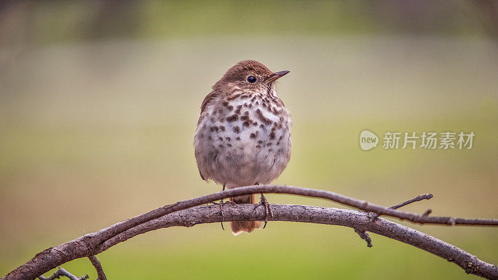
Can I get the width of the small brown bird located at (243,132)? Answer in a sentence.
The real-world width of the small brown bird located at (243,132) is close to 80 mm.
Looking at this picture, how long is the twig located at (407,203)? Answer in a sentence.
End to end, the twig located at (407,203) spans about 45 mm.
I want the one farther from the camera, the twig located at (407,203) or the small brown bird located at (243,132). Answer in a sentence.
Looking at the twig located at (407,203) and the small brown bird located at (243,132), the one further back is the small brown bird.
